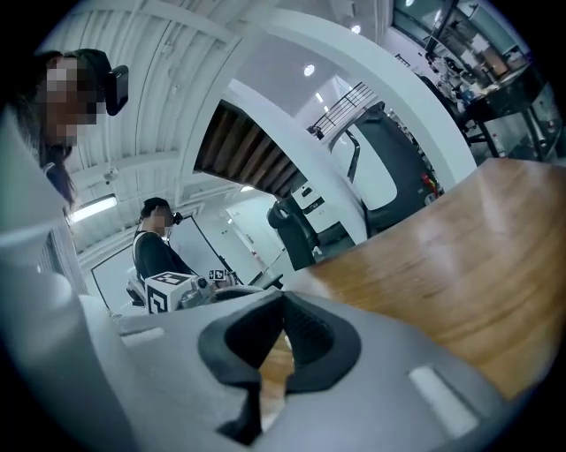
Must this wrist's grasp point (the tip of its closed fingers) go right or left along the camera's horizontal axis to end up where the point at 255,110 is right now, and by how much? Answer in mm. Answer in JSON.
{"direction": "left", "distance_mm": 279}

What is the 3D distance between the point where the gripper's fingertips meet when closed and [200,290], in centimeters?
15.6

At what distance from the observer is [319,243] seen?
191.5cm

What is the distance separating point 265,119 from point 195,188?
196.1 cm

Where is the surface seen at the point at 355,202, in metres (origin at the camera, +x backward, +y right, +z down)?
(-1.490, 0.848, -0.267)

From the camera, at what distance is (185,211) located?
2.37 metres

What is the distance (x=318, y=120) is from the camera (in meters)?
4.38

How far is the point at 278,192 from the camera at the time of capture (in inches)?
114.37

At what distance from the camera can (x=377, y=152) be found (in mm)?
858

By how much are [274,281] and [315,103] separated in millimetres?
6214

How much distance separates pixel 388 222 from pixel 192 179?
8.891 ft

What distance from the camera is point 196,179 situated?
1997 millimetres

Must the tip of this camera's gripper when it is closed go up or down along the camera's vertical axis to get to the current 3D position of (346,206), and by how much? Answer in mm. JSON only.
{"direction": "up", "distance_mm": 218}

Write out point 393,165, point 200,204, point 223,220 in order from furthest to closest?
point 223,220 > point 200,204 > point 393,165

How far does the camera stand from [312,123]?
4564 millimetres

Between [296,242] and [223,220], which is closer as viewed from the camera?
[296,242]

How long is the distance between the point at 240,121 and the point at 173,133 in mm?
887

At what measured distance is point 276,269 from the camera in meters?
3.24

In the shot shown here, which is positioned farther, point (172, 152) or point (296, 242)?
point (172, 152)

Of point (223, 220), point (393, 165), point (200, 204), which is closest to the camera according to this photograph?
point (393, 165)

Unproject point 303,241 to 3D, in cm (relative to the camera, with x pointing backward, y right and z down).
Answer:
(-75.6, 11.0, 9.6)

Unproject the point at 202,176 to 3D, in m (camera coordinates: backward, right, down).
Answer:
(-2.037, -1.435, -0.849)

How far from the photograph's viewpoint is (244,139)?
1.79 meters

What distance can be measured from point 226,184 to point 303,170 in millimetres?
2298

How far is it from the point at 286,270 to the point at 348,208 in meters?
2.50

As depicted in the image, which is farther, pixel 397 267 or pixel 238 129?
pixel 238 129

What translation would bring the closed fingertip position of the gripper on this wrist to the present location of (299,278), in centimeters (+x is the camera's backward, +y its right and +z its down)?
(-44.4, 7.0, 17.9)
